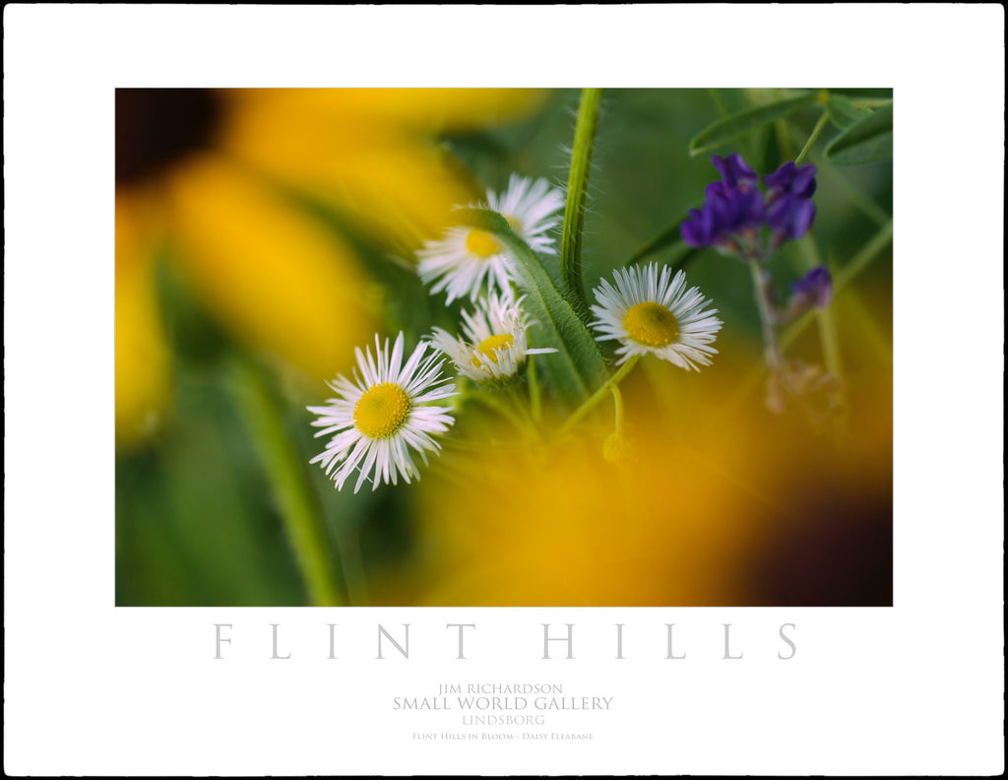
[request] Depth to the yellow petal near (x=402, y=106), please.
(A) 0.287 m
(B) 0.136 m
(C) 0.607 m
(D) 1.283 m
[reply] B
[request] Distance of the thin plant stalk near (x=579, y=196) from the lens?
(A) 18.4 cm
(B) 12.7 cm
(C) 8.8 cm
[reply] B
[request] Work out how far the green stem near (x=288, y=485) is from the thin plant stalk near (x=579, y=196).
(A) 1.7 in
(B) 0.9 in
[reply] A
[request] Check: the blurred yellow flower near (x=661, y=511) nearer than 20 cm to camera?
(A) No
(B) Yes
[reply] B
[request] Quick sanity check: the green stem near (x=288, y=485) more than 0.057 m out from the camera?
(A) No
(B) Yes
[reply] B
